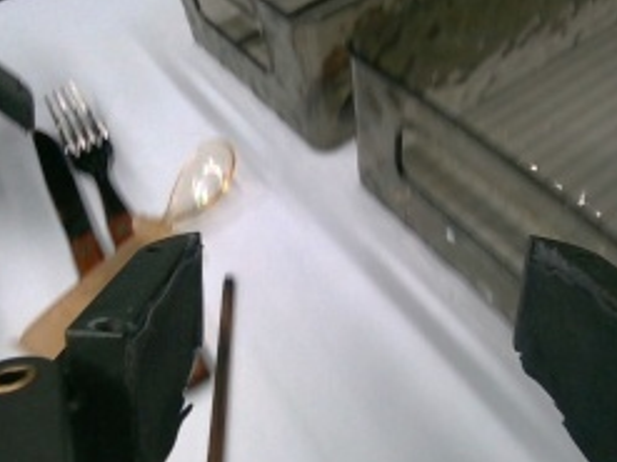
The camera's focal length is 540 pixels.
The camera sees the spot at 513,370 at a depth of 19.7cm.
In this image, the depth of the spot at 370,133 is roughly 22.2cm.
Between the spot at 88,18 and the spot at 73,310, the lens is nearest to the spot at 73,310.
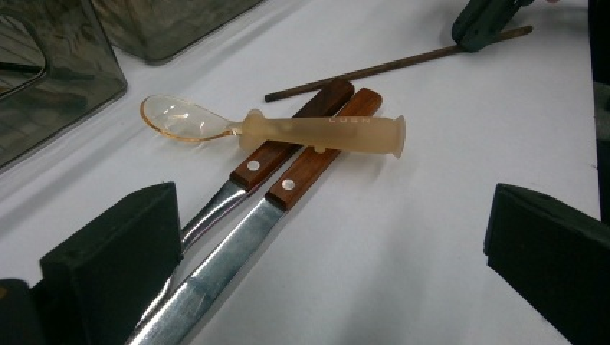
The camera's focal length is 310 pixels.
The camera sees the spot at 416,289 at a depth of 12.7cm.
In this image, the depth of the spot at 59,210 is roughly 13.9cm.
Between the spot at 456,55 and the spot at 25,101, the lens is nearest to the spot at 25,101.
